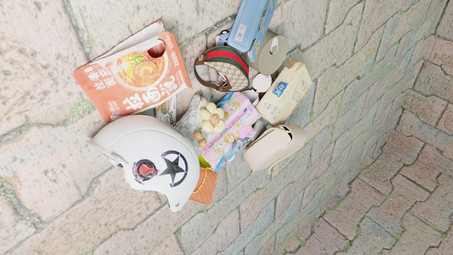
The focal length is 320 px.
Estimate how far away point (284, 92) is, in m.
1.057
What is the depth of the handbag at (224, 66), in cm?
87.6
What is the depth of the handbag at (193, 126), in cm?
89.8
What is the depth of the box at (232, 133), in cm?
98.8
